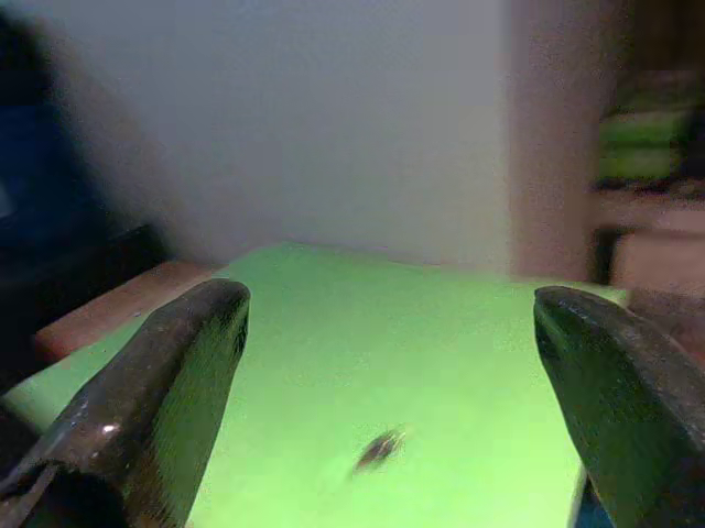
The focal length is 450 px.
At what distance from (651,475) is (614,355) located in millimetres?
18

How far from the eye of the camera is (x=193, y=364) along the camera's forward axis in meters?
0.07

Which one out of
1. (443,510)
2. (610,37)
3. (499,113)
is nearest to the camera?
(443,510)

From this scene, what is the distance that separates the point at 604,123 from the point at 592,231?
0.21 m

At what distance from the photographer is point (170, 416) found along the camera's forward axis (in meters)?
0.06

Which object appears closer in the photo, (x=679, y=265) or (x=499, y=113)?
(x=499, y=113)

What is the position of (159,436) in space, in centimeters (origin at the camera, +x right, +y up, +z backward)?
(-2.7, -2.3, -6.2)

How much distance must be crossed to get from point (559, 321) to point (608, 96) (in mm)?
957

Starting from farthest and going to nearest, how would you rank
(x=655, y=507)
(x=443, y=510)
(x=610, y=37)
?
(x=610, y=37) > (x=443, y=510) > (x=655, y=507)

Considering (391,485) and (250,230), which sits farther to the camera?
(250,230)

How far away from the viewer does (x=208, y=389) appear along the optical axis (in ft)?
0.26

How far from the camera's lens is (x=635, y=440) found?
67 millimetres

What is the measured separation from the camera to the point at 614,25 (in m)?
0.81

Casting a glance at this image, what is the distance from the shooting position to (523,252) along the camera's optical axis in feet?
1.95

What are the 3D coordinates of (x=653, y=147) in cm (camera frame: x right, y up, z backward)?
(55.7, 22.7, -83.3)

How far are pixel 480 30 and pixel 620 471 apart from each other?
0.50 metres

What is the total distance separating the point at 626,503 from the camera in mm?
70

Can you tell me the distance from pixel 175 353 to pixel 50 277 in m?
0.99

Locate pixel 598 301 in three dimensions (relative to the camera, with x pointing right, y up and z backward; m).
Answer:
(0.046, -0.006, -0.085)

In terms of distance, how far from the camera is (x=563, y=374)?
0.09m

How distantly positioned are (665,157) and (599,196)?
0.13 meters

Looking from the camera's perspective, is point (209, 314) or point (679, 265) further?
point (679, 265)

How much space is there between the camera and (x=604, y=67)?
812 mm
